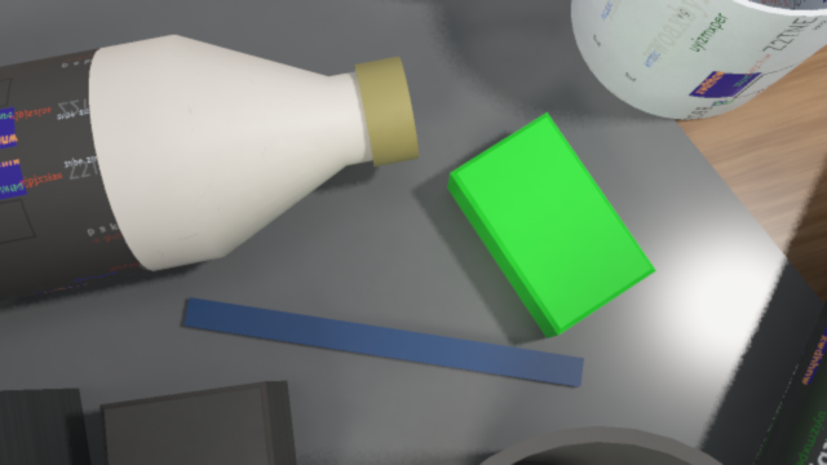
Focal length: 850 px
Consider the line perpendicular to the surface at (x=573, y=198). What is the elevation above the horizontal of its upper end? ~90°
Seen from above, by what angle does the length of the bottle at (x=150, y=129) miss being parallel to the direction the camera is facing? ~77°
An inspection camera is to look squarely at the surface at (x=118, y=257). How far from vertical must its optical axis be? ~67°
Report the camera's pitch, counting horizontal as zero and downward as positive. ~80°
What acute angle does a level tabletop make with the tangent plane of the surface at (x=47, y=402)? ~90°
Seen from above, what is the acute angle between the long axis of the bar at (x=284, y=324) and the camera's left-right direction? ~9°
